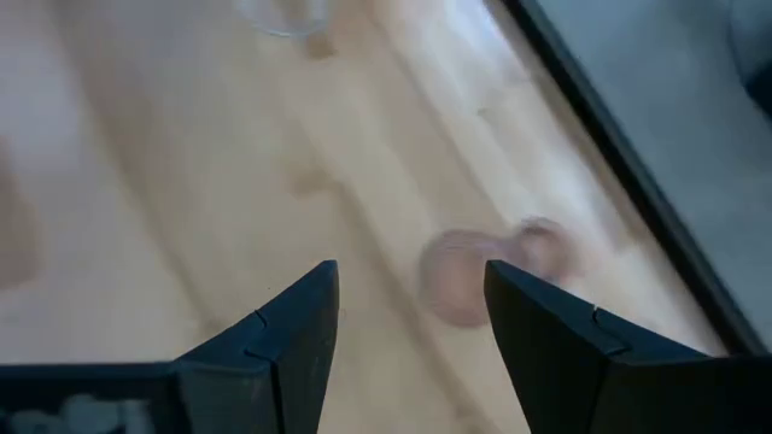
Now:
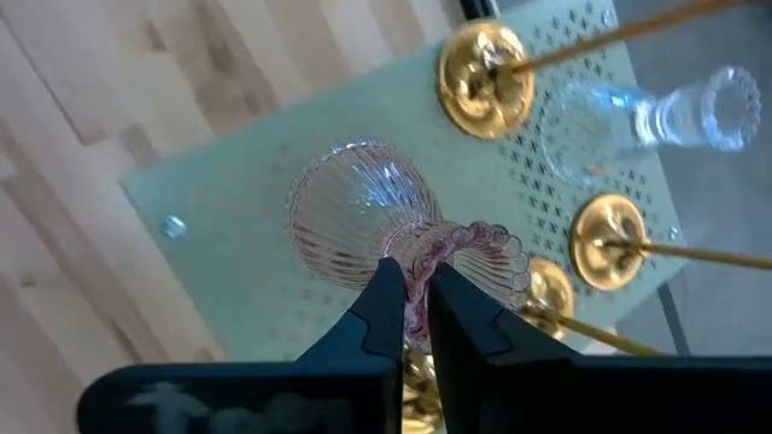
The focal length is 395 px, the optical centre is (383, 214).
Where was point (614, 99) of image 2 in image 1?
out of view
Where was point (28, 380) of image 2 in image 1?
out of view
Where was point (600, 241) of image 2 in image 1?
out of view
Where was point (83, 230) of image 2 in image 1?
out of view
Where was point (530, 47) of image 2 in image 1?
out of view
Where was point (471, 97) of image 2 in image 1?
out of view
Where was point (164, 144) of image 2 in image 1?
out of view
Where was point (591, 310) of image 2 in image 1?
out of view
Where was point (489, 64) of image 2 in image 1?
out of view
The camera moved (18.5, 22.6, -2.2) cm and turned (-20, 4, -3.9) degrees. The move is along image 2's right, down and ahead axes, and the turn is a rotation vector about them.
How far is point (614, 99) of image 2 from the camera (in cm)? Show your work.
Match in image 1: out of view, so can't triangulate
Estimated depth ~ 24.5 cm
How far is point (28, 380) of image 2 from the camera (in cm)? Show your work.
Match in image 1: out of view, so can't triangulate
Estimated depth ~ 28.9 cm
